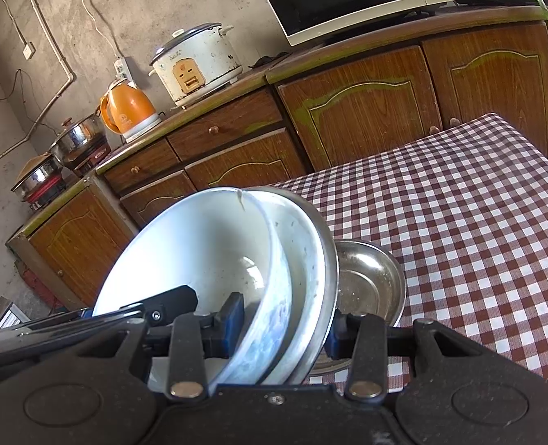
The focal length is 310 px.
(1) Which is closer to the camera if you compare the table at (479, 227) and pixel (461, 101)? It may not be in the frame, in which case answer "n/a".
Solution: the table at (479, 227)
(2) What depth would a depth sensor at the camera report for the steel plate at (369, 280)? Round it. It may not be in the frame, in which case answer "n/a".
Solution: 0.39 metres
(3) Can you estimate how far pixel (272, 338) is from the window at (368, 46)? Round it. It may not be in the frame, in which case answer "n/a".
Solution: n/a
